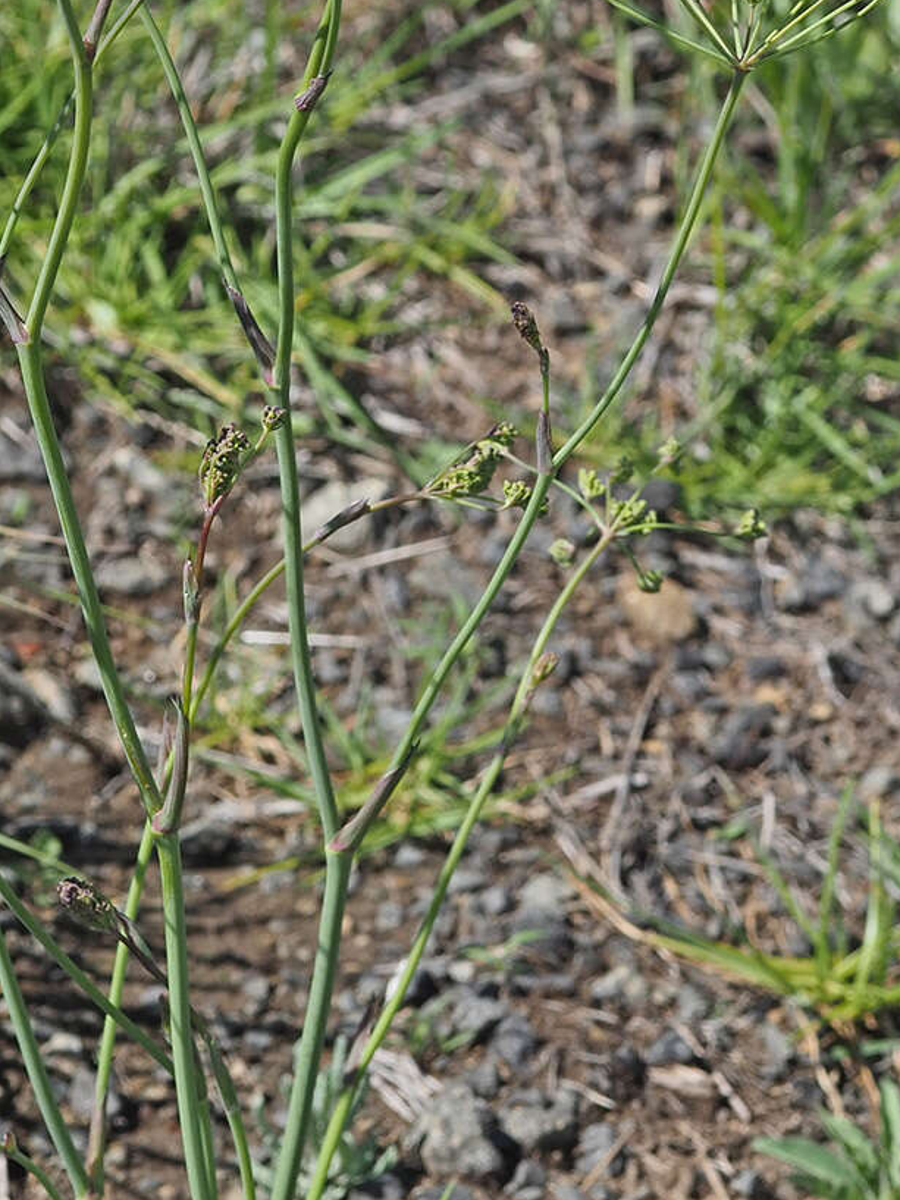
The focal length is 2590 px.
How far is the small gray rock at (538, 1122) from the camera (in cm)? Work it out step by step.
Opposite edges: (495, 1119), (581, 1119)
Physical size ~ 8.8 cm
Size in the image = 581 - 495 = 86 px
Distance from the camera = focal length * physical size / size in the image = 2590 * 8.8 / 86 = 265.0 cm
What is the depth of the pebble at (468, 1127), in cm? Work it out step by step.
Opposite edges: (461, 1083), (462, 1180)
Physical size ~ 10.0 cm
Size in the image = sqrt((462 - 461)**2 + (1180 - 1083)**2) = 97 px
Distance from the camera = focal length * physical size / size in the image = 2590 * 10.0 / 97 = 267.0 cm
